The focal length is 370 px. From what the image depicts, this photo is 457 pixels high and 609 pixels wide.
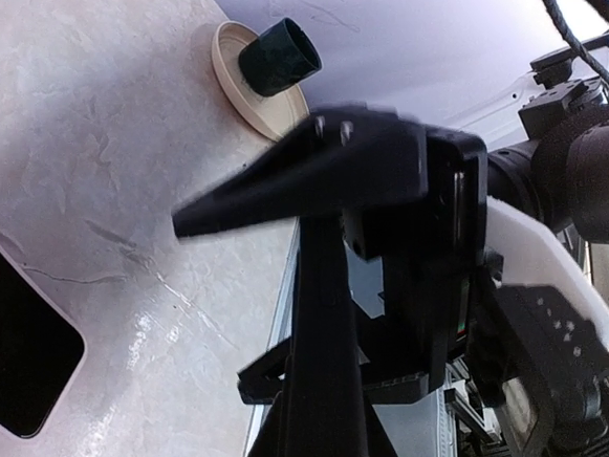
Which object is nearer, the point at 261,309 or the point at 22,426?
the point at 22,426

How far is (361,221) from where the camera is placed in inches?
6.11

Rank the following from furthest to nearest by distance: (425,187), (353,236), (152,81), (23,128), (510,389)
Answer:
(152,81), (23,128), (353,236), (425,187), (510,389)

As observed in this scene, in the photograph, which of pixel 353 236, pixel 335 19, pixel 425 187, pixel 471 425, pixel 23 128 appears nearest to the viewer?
pixel 425 187

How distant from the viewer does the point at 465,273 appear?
126mm

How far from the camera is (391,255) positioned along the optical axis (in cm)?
15.8

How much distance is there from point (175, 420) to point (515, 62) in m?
0.730

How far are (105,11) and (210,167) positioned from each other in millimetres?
197

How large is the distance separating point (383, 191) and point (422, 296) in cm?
5.2

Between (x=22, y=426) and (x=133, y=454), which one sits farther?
(x=133, y=454)

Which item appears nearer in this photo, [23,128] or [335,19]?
[23,128]

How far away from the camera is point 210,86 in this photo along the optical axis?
0.397 metres

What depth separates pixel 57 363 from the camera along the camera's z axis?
0.154 meters

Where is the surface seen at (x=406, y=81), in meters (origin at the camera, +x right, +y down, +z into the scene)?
(0.185, -0.269, 0.624)

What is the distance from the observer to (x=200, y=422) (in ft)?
0.744

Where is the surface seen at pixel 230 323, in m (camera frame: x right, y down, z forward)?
(-0.061, 0.078, 0.294)

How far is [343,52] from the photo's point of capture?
0.603 meters

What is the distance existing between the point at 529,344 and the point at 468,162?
2.44 inches

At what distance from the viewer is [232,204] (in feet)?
0.340

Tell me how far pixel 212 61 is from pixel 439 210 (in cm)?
39.2

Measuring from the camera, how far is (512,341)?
81 mm

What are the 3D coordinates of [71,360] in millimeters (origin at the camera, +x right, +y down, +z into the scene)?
(-124, 70, 162)

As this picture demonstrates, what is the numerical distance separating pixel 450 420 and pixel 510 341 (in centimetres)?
72.2
